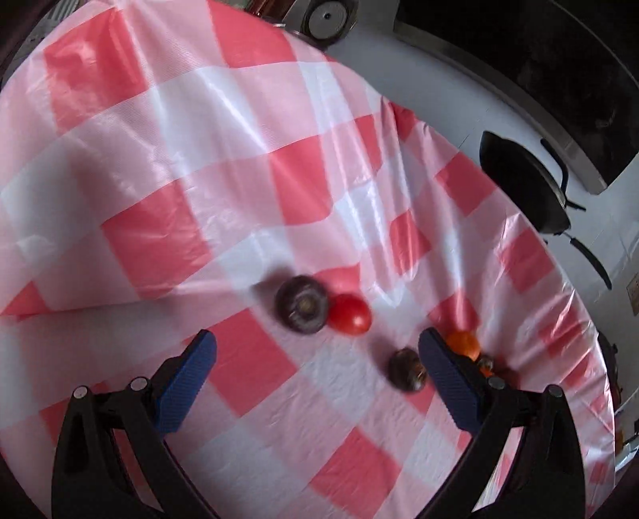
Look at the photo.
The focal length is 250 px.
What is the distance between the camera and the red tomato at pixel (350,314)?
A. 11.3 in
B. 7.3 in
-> B. 7.3 in
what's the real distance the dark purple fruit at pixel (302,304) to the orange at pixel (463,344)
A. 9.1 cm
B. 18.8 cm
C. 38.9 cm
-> B. 18.8 cm
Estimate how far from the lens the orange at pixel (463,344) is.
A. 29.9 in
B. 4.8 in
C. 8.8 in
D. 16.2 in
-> C. 8.8 in
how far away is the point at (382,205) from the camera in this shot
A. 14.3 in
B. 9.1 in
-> B. 9.1 in
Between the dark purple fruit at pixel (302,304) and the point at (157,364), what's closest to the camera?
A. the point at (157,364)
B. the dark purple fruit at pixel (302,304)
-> A. the point at (157,364)
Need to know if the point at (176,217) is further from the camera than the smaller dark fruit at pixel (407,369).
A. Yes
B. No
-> B. No
